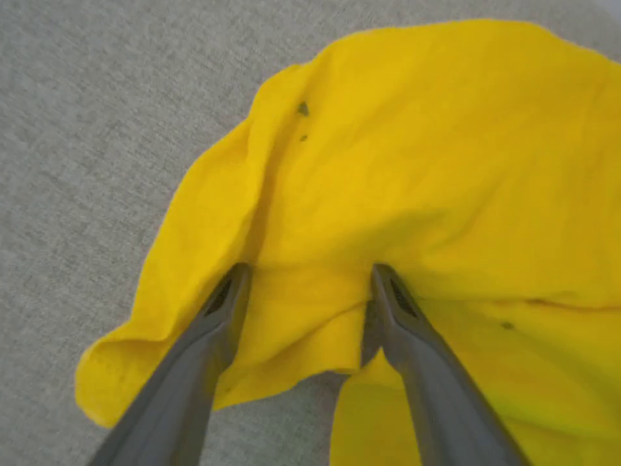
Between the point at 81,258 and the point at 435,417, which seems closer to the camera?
the point at 435,417

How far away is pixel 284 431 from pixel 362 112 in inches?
4.03

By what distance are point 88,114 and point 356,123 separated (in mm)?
84

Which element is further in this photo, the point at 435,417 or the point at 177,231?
the point at 177,231

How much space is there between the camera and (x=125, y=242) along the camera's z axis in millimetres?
98

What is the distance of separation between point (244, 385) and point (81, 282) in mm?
58

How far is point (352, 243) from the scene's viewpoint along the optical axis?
92mm

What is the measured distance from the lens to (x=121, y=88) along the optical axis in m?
0.102

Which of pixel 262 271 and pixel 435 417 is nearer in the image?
pixel 435 417

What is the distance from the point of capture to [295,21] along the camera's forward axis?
4.60 inches

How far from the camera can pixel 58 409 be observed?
9.2 centimetres

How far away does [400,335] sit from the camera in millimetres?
80

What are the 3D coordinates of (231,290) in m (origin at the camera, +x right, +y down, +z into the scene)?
(-0.022, 0.016, 0.087)

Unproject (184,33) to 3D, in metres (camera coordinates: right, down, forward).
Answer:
(-0.043, -0.069, 0.108)

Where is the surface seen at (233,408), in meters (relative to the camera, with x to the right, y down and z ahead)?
(-0.025, 0.056, 0.101)

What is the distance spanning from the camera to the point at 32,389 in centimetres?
9.1

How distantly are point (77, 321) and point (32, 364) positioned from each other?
1.8 cm

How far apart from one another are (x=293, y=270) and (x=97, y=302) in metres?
0.060

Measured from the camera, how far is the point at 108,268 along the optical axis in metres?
0.097

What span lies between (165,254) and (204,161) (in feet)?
0.096

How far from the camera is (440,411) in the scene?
6.1 centimetres
